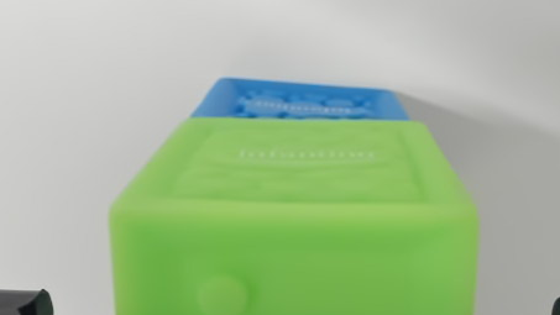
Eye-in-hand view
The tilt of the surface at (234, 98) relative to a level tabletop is 87°.
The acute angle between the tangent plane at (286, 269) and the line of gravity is 88°.
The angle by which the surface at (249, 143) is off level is 89°.
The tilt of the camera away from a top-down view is 17°.
